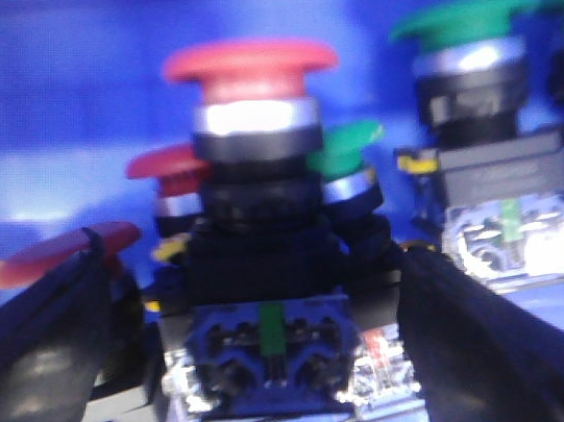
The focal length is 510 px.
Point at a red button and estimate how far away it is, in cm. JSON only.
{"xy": [264, 69], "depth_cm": 10.1}
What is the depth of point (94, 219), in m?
0.164
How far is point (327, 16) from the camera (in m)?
0.161
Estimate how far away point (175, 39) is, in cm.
16.0
